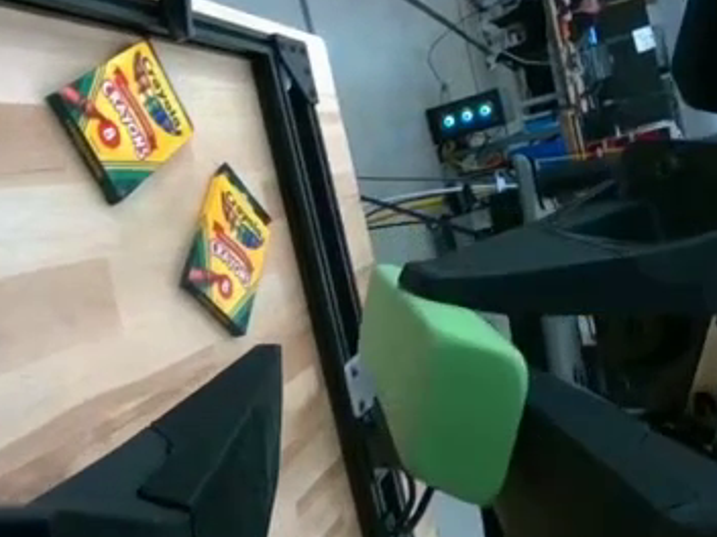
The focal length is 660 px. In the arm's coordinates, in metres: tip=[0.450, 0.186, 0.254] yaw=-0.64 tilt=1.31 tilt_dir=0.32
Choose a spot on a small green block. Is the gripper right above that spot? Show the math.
Small green block: pixel (445, 395)
Where the gripper would land: (378, 371)
Error right in the image: about -0.018 m (measured parallel to the ground, though from here the point appears right of the landing spot)
Error up in the image: about -0.012 m
Image right, in the arm's axes = (cos(yaw), sin(yaw)) = (cos(-0.64), sin(-0.64)) = (0.802, -0.597)
Image up, in the arm's axes = (-sin(yaw), cos(yaw)) = (0.597, 0.802)
Move = error right * image right + error up * image up = -0.018 * (0.802, -0.597) + (-0.012) * (0.597, 0.802) = (-0.022, 0.001) m
Goal = tip + move = (0.450, 0.186) + (-0.022, 0.001) = (0.428, 0.187) m
Length of the move = sqrt((-0.022)^2 + 0.001^2) = 0.022 m
Lined up (within 0.02 m)? 0.022 >= 0.02, so no
